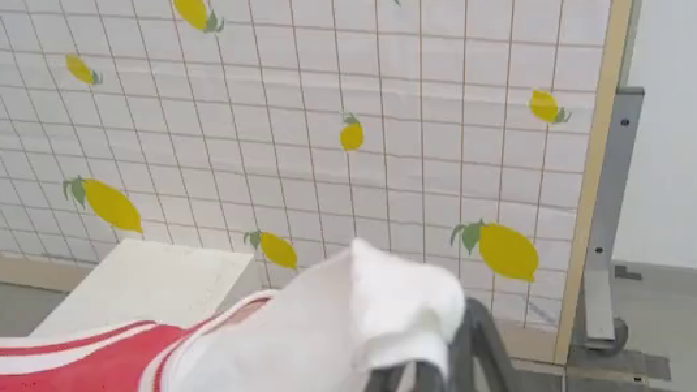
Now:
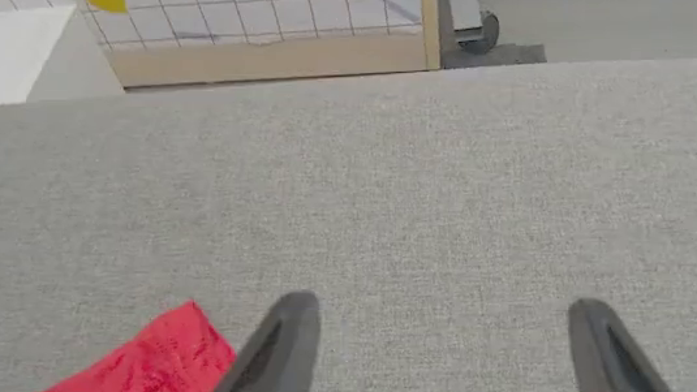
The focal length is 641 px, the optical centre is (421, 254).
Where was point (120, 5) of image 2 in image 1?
[291, 263]
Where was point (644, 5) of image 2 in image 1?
out of view
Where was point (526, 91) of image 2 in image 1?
out of view
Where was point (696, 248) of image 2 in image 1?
out of view
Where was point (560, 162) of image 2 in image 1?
out of view
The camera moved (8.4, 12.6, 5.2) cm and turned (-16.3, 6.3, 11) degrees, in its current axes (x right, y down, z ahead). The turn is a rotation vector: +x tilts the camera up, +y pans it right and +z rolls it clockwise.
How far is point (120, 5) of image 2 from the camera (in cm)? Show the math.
Match in image 1: (291, 263)
Lens distortion: small
Without the rotation = (291, 263) rotated by (16.3, -6.3, -11) degrees = (196, 109)
Parallax in y = 109 − 5 = 104 px
Pixels from centre = 109 − 254 = -145 px
Depth = (focal length × move down − pixels from centre × move ahead) ÷ parallax = (641 × 12.6 − (-145) × 5.2) ÷ 104 = (8076.6 − (-754)) ÷ 104 = 8830.6 ÷ 104 = 84.9 cm
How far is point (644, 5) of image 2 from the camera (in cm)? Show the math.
Match in image 1: out of view, so can't triangulate
Depth by eye ≈ 98.8 cm
